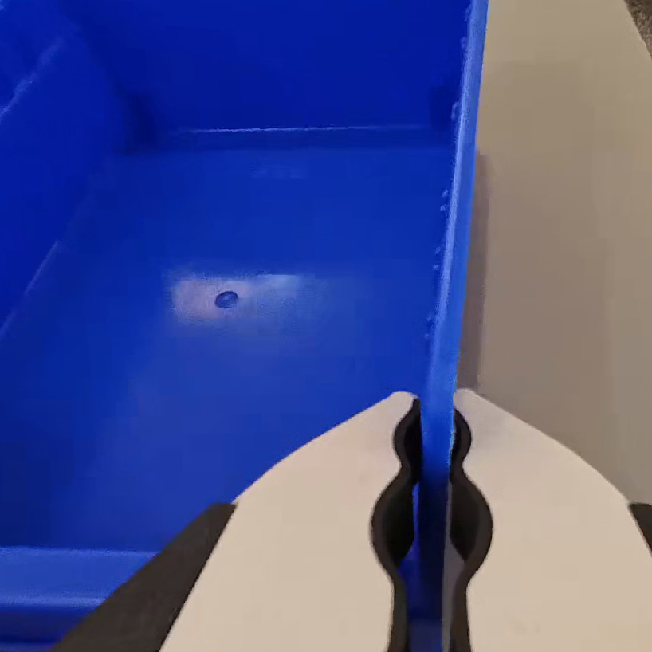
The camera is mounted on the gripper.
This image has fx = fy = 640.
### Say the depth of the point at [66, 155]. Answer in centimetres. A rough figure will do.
about 35 cm

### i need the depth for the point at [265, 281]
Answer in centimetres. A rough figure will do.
about 29 cm

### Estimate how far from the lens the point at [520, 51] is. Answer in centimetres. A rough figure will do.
about 41 cm

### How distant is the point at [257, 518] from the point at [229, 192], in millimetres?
about 268 mm

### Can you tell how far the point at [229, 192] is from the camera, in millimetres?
about 342 mm

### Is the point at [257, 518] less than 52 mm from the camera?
no

